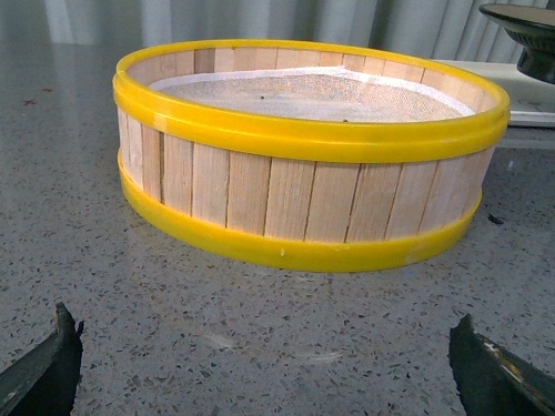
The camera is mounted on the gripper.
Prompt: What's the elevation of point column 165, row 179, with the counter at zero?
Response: Approximately 0.030 meters

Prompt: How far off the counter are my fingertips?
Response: Approximately 0.043 meters

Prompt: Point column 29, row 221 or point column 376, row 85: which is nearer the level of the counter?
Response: Point column 29, row 221

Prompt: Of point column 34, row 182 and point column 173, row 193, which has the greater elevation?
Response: Point column 173, row 193

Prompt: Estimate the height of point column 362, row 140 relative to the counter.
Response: Approximately 0.061 meters

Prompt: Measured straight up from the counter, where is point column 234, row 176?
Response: Approximately 0.041 meters

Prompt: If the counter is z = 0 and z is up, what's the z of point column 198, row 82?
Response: Approximately 0.039 meters

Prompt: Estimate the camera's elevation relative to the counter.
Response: Approximately 0.115 meters

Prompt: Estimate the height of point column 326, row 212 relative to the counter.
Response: Approximately 0.030 meters

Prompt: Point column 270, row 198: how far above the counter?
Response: Approximately 0.034 meters

